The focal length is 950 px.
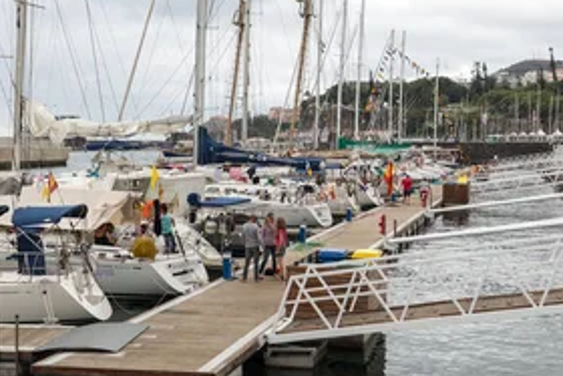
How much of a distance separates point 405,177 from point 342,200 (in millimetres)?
14777

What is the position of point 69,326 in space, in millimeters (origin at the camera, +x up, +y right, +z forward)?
(-3151, -4816, 21418)

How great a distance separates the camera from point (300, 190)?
154 feet

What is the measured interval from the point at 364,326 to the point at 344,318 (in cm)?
86

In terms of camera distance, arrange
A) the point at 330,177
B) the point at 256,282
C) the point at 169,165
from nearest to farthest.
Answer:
the point at 256,282 → the point at 169,165 → the point at 330,177

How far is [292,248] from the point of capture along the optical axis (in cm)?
3546

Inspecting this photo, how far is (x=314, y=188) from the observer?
4913cm

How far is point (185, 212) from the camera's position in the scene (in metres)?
36.0

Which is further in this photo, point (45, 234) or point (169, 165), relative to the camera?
point (169, 165)

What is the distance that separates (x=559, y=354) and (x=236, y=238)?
552 inches

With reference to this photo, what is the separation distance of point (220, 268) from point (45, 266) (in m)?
9.92

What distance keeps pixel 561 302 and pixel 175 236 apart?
13.6 m

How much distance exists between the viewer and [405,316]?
763 inches

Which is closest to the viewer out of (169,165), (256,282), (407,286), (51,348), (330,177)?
(51,348)

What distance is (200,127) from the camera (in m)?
39.2

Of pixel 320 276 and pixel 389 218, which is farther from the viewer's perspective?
pixel 389 218

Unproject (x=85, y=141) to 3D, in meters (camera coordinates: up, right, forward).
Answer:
(2.29, -9.73, 47.10)

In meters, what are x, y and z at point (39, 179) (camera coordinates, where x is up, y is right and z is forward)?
(0.26, -8.11, 31.70)

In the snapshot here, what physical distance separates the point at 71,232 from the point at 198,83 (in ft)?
41.6

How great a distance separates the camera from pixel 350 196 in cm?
5525

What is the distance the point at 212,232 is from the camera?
3782 centimetres

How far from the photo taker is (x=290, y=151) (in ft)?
227

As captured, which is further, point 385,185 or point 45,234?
point 385,185
